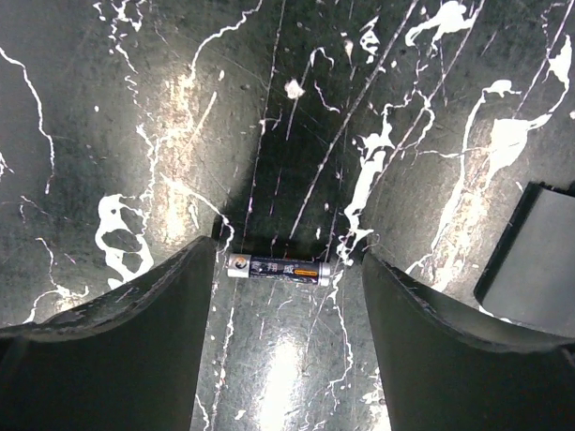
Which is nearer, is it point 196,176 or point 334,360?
point 196,176

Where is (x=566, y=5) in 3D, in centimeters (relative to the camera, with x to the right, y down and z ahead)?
(8.9, -6.7, 11.6)

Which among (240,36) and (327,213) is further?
(327,213)

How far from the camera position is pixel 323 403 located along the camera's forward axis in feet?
0.612

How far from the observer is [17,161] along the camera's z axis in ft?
0.490

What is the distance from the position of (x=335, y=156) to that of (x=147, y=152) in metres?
0.073

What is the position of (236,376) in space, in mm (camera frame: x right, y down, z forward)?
(-25, 81, 184)

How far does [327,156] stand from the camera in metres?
0.139

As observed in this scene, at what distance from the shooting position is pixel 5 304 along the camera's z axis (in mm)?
177

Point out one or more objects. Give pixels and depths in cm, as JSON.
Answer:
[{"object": "battery", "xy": [275, 269], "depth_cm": 14.9}]

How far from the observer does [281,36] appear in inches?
4.94

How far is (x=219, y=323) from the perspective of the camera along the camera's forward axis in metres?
0.172

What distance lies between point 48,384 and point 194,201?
0.103m

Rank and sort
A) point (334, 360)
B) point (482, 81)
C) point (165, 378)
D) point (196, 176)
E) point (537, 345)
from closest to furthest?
1. point (537, 345)
2. point (165, 378)
3. point (482, 81)
4. point (196, 176)
5. point (334, 360)

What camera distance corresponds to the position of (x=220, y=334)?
0.175 metres

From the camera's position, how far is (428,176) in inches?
5.49

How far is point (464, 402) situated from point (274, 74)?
0.369 ft

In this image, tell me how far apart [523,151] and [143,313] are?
0.452 feet
